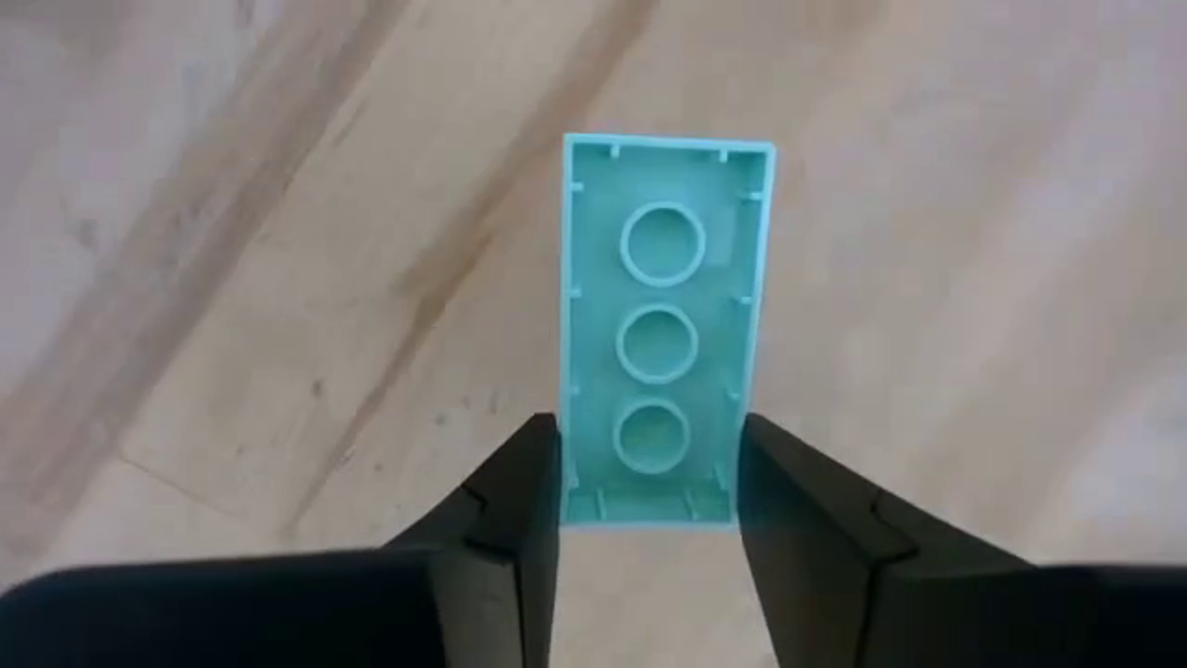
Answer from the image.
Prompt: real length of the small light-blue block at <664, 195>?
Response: 62 mm

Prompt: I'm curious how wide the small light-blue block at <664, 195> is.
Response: 31 mm

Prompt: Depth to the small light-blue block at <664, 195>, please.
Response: 92 mm

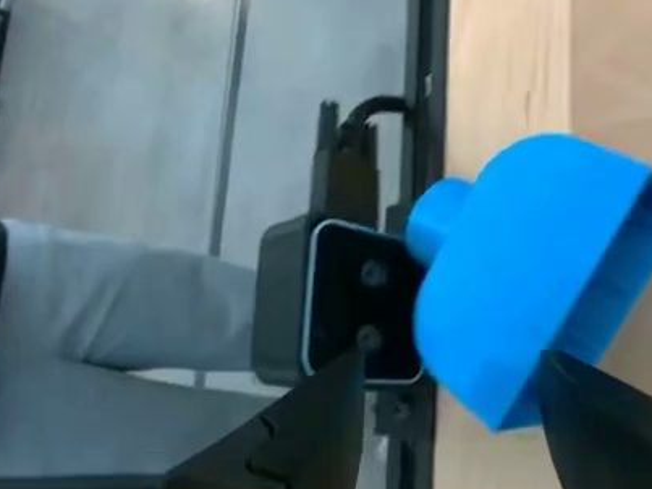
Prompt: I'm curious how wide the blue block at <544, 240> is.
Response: 61 mm

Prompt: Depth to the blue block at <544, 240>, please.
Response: 109 mm

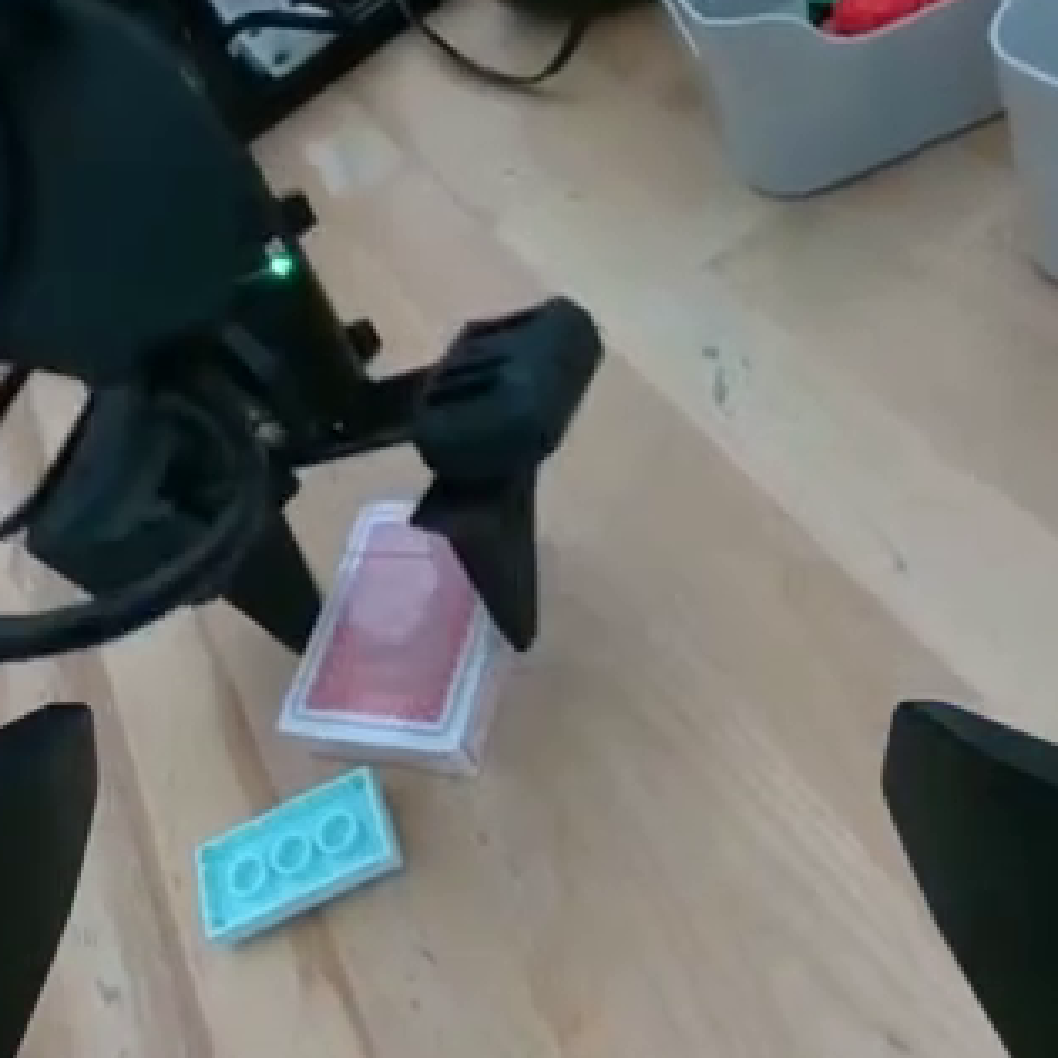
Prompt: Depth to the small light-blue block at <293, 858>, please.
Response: 337 mm

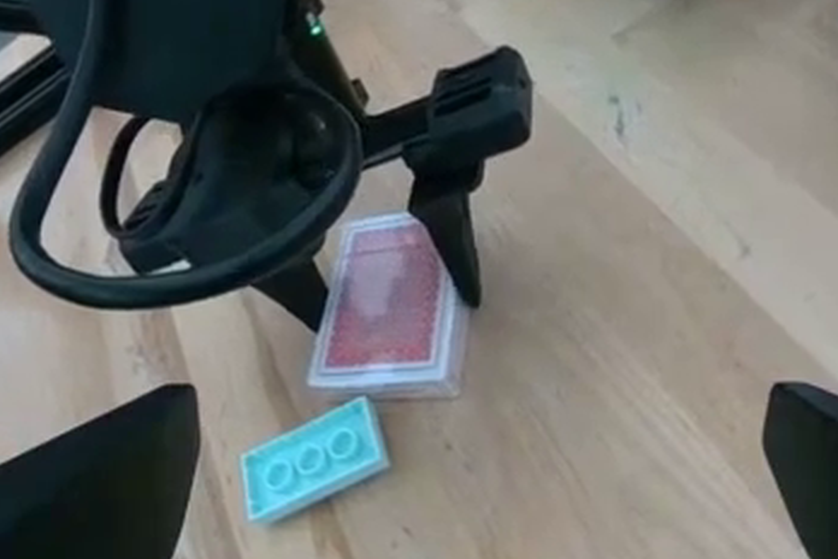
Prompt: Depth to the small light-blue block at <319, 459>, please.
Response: 331 mm

